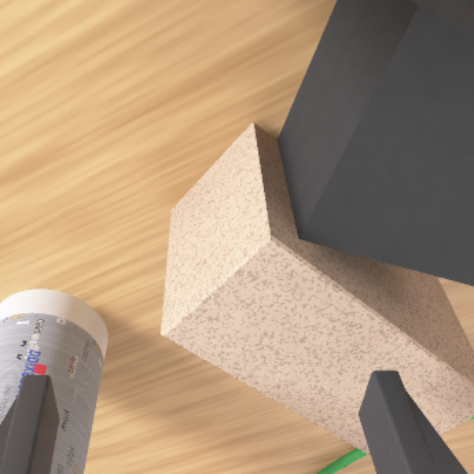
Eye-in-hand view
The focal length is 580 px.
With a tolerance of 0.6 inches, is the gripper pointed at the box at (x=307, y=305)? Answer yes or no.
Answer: no
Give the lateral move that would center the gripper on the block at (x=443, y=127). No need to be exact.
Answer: right by 2 inches
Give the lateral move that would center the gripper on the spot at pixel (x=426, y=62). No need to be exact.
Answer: right by 2 inches
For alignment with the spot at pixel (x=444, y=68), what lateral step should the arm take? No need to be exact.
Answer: right by 2 inches
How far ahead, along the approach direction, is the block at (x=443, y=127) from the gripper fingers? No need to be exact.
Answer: 1 inch
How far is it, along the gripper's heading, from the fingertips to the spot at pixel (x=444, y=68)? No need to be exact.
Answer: 1 inch
